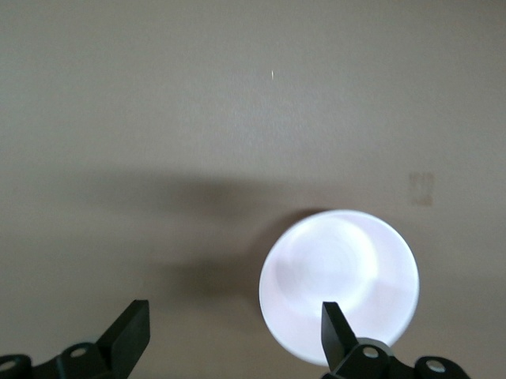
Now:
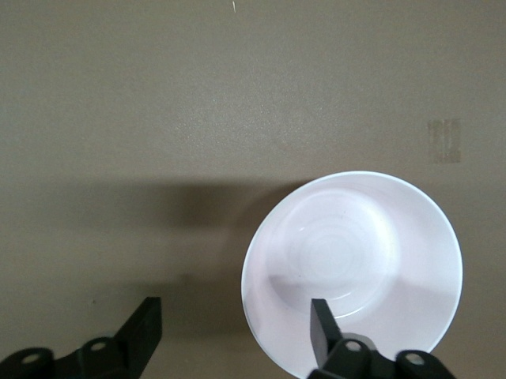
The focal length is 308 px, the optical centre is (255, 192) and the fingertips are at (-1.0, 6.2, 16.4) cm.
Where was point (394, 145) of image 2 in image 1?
[382, 188]
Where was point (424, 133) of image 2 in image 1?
[405, 181]
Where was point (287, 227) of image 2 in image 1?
[294, 241]
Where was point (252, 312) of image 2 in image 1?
[264, 301]
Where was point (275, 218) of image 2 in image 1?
[287, 236]
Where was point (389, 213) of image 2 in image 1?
[372, 240]
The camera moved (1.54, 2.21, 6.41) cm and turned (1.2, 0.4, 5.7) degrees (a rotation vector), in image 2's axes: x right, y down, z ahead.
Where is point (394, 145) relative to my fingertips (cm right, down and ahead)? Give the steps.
Same point in image 1: (382, 188)
Lens distortion: small
Corrected for the turn = (382, 188) rotated by (-1.2, -0.4, -5.7) degrees = (379, 182)
Disparity in y = 182 - 145 = 37 px
Pixels from centre = 182 - 192 = -10 px
Depth = (focal length * move down - pixels from centre * move ahead) / disparity = (308 * 2.21 - (-10) * 6.41) / 37 = (680.68 - (-64.1)) / 37 = 744.78 / 37 = 20.1 cm
Right of the camera = (x - centre x) * depth / focal length = (394 - 255) * 20.1 / 308 = 9.1 cm
Down from the camera = (y - centre y) * depth / focal length = (145 - 192) * 20.1 / 308 = -3.1 cm
Offset = (right, down, depth) - fingertips = (9.1, -3.1, 20.1) - (-1.0, 6.2, 16.4) = (10.1, -9.3, 3.7) cm
Would the fingertips close on that exact spot? no
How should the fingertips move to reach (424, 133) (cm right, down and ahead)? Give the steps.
Same point in image 1: (405, 181)
Lens distortion: small
Corrected for the turn = (405, 181) rotated by (-1.2, -0.4, -5.7) degrees = (401, 173)
Disparity in y = 173 - 133 = 40 px
Pixels from centre = 173 - 192 = -19 px
Depth = (focal length * move down - pixels from centre * move ahead) / disparity = (308 * 2.21 - (-19) * 6.41) / 40 = (680.68 - (-121.79)) / 40 = 802.47 / 40 = 20.1 cm
Right of the camera = (x - centre x) * depth / focal length = (424 - 255) * 20.1 / 308 = 11.0 cm
Down from the camera = (y - centre y) * depth / focal length = (133 - 192) * 20.1 / 308 = -3.9 cm
Offset = (right, down, depth) - fingertips = (11.0, -3.9, 20.1) - (-1.0, 6.2, 16.4) = (12.0, -10.1, 3.7) cm
Would the fingertips close on that exact spot? no
